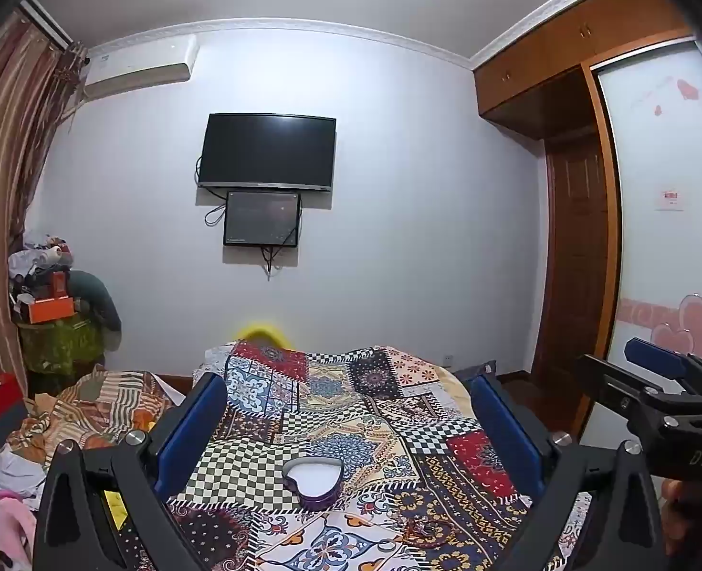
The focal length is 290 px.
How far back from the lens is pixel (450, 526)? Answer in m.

Approximately 0.25 m.

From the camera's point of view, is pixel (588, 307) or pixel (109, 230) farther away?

Pixel (588, 307), I'd say.

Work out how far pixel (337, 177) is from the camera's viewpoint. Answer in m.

1.57 m.

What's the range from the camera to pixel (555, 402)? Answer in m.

The camera is 1.63 m from pixel (555, 402).

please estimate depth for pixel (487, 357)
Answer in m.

Depth: 1.97 m.

